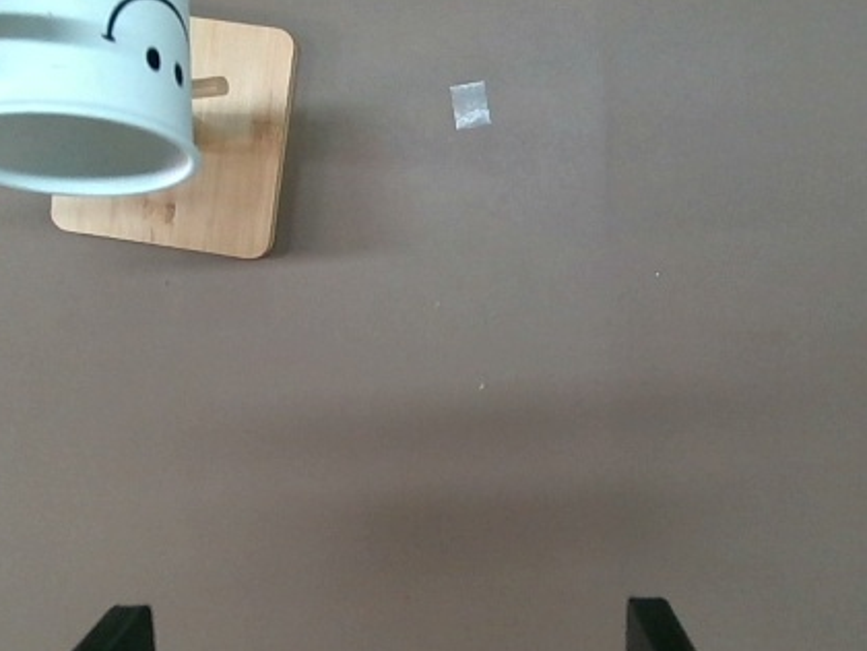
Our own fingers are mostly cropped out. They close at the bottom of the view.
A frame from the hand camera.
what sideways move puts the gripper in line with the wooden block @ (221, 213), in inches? Roughly 5.8 in to the left.
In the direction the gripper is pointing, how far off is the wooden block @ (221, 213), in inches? 16.1 in forward.
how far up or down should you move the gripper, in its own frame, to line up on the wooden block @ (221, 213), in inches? Move 3.9 in up.
